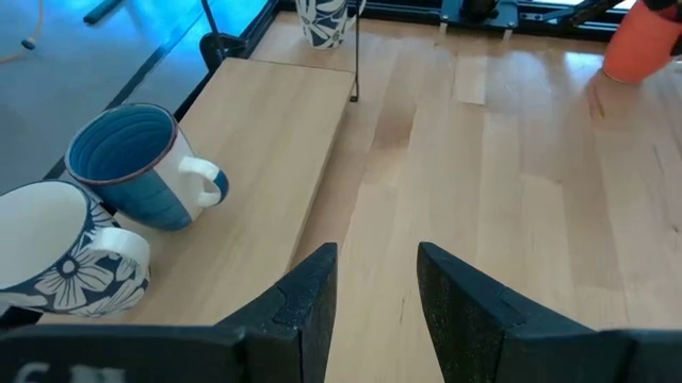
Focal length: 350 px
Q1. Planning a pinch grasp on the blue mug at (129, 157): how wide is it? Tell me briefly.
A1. The breadth of the blue mug at (129, 157) is about 7.9cm.

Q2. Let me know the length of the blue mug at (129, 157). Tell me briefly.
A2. Tip to tip, the blue mug at (129, 157) measures about 11.8cm.

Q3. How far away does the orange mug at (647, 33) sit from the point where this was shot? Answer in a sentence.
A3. Judging by eye, the orange mug at (647, 33) is 44.1cm from the camera.

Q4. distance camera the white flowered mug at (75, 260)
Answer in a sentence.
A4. From the lens, the white flowered mug at (75, 260) is about 22.4cm away.

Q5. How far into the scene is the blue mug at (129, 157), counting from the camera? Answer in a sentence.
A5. The distance between the lens and the blue mug at (129, 157) is 31.5cm.

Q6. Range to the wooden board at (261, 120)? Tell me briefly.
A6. The wooden board at (261, 120) is at a depth of 42.7cm.

